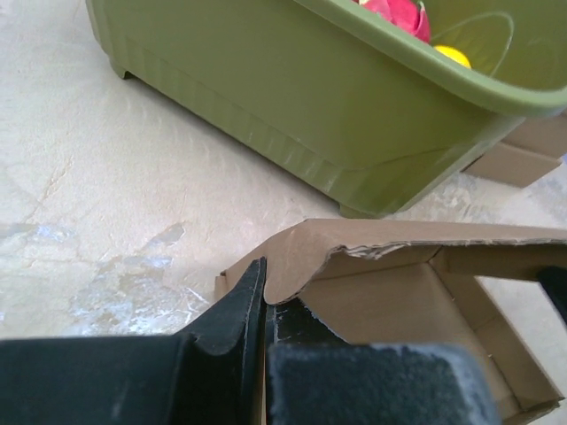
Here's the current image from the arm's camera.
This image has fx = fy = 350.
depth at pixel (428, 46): 16.6 cm
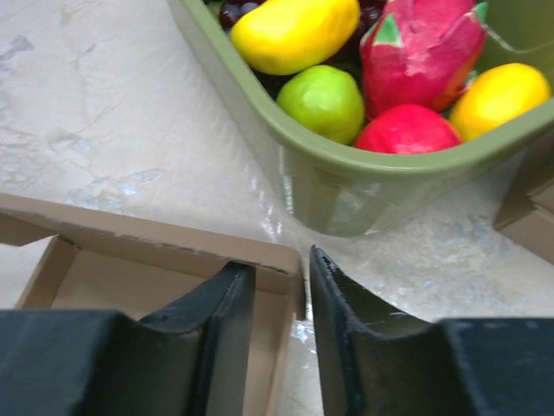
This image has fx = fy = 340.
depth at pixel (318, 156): 14.3 cm
